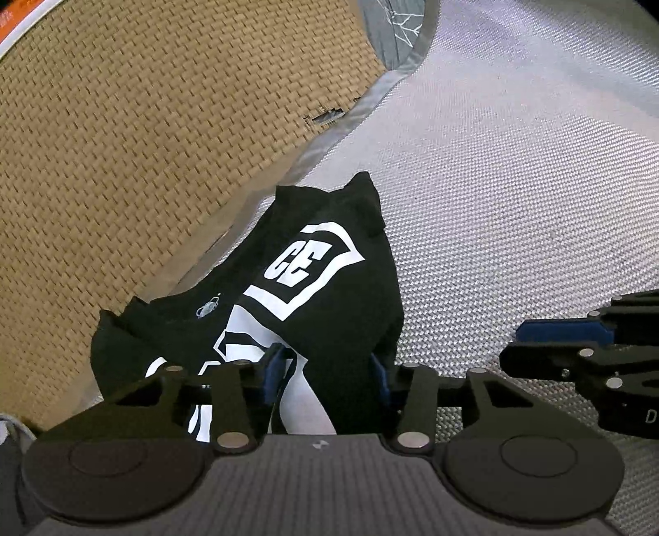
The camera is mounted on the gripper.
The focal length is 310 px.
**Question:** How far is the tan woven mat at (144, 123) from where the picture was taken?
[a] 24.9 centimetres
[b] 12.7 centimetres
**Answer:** a

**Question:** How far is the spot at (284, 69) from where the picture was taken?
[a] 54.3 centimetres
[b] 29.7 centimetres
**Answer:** b

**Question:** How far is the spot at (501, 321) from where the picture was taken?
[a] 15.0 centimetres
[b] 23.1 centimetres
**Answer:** a

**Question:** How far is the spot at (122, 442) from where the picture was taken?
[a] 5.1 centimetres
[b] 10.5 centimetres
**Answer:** a

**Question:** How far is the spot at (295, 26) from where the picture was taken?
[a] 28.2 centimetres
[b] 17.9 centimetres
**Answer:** a

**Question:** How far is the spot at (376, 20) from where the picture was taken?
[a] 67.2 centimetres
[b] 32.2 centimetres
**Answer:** b

